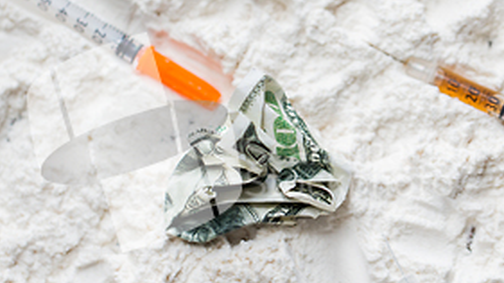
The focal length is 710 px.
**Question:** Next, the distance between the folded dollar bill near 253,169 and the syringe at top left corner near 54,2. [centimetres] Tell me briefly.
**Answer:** 8.0 cm

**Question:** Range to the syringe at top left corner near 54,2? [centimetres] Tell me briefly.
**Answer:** I'd say 20.8 cm.

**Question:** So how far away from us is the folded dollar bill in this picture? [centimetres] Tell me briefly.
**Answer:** About 18.2 cm.

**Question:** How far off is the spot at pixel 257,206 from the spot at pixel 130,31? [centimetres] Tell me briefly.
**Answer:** I'd say 6.6 cm.

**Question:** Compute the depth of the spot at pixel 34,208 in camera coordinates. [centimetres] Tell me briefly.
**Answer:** I'd say 19.4 cm.

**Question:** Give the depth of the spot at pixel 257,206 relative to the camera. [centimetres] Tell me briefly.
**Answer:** About 18.6 cm.

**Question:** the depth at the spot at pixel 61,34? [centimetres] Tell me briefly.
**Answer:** Approximately 20.4 cm.

